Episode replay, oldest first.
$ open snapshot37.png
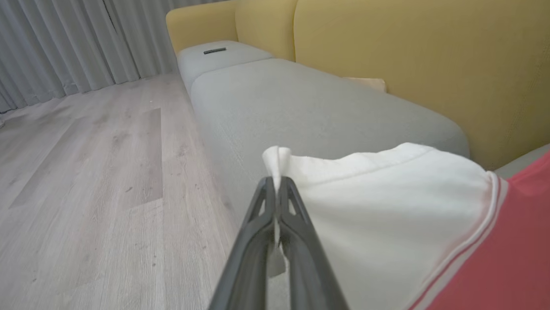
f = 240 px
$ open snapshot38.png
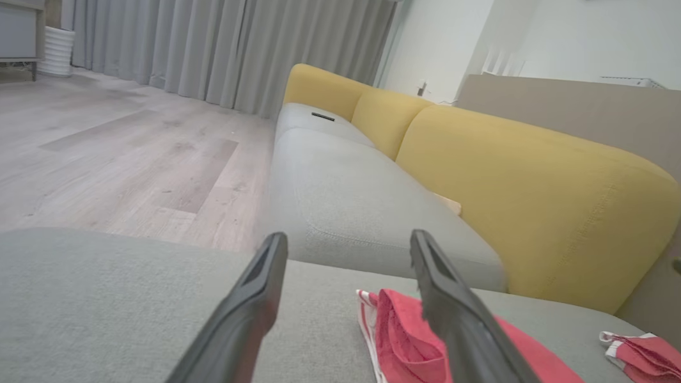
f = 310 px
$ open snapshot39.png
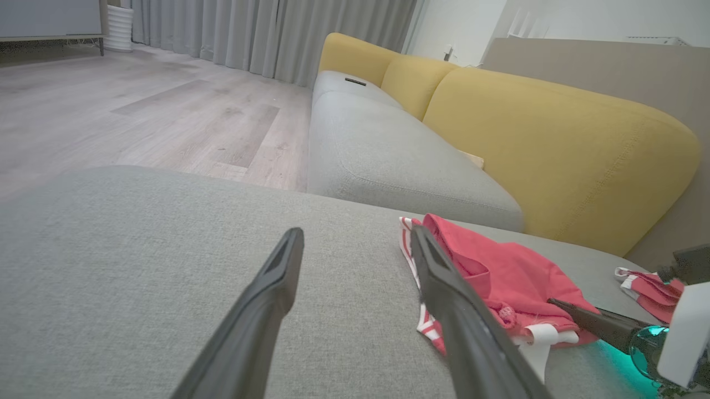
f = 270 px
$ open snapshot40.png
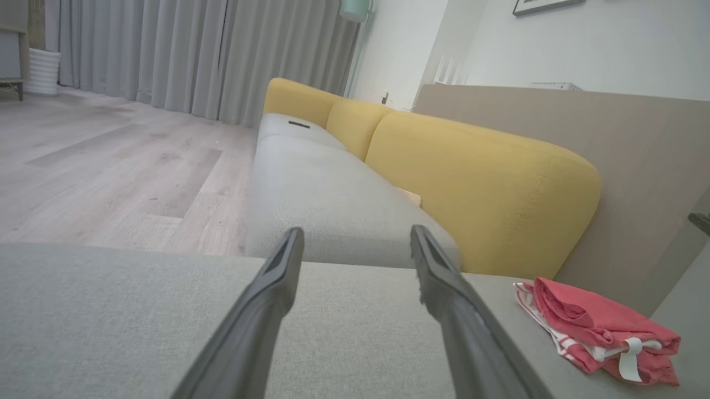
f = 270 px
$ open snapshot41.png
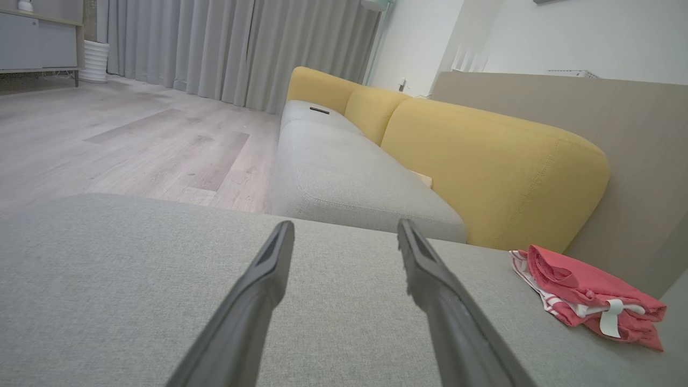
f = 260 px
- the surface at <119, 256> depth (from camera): 27.0 centimeters
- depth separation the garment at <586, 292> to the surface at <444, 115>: 79.5 centimeters
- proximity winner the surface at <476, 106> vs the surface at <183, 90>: The surface at <476, 106>
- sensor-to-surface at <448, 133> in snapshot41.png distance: 108.1 centimeters
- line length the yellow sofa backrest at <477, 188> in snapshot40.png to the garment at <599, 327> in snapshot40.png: 53.0 centimeters
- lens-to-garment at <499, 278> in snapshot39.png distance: 25.9 centimeters
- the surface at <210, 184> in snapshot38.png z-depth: 149.0 centimeters
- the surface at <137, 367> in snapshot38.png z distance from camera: 21.6 centimeters
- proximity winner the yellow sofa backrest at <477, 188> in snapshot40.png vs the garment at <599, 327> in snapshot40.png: The garment
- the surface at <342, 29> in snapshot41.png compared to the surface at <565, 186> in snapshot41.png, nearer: The surface at <565, 186> in snapshot41.png
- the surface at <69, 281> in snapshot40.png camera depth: 26.1 centimeters
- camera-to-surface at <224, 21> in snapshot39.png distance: 296.6 centimeters
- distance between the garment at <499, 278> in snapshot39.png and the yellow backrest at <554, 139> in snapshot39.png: 70.6 centimeters
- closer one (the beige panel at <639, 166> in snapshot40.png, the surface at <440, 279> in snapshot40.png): The surface at <440, 279> in snapshot40.png
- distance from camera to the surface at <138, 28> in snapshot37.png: 284.6 centimeters
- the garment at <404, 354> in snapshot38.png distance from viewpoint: 24.7 centimeters
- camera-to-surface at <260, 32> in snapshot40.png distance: 306.6 centimeters
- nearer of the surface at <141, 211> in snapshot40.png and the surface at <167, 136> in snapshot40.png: The surface at <141, 211> in snapshot40.png
